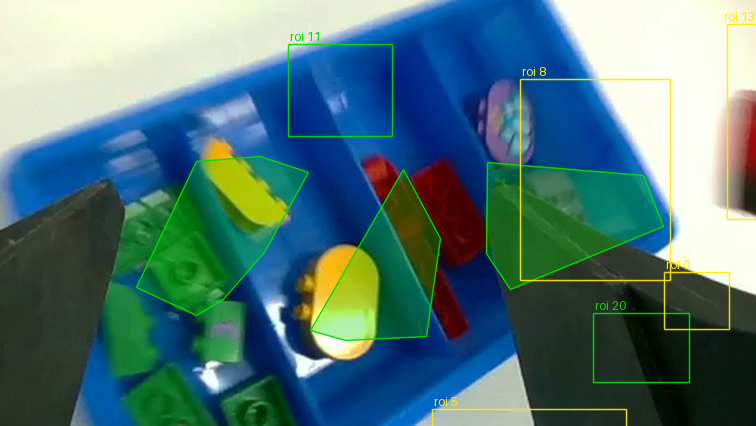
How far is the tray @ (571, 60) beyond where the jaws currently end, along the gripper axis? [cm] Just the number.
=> 22.0
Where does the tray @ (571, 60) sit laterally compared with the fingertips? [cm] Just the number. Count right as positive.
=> 16.8
